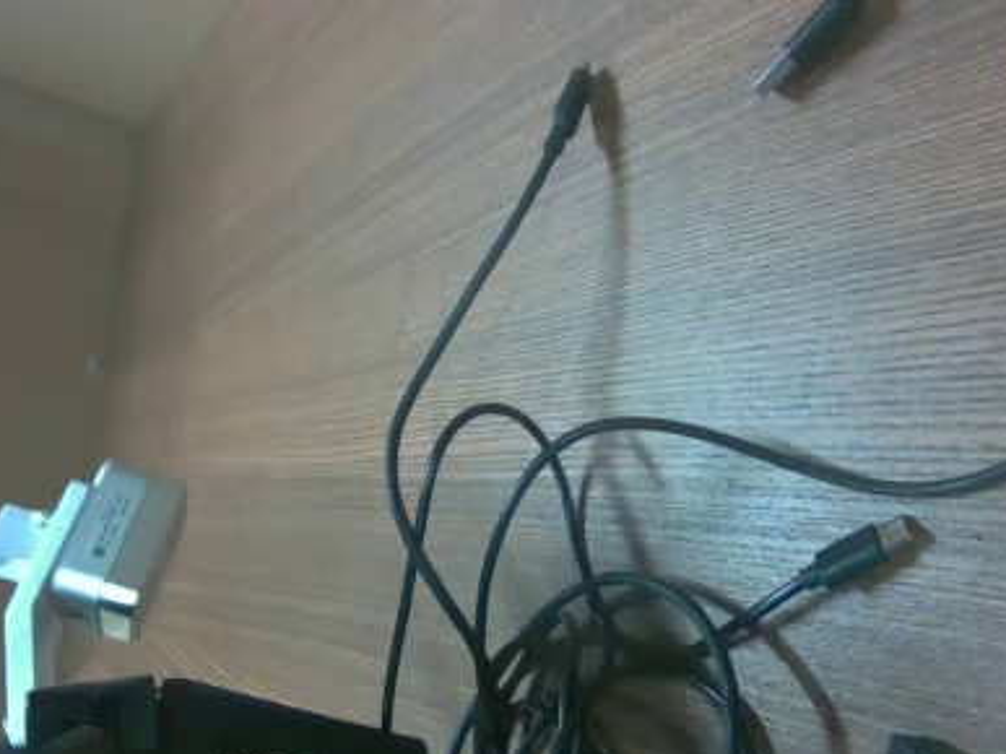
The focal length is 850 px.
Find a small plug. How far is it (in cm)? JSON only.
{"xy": [879, 542], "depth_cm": 19.5}
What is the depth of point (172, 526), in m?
0.240
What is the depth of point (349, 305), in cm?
43.8
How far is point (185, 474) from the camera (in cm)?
62.1
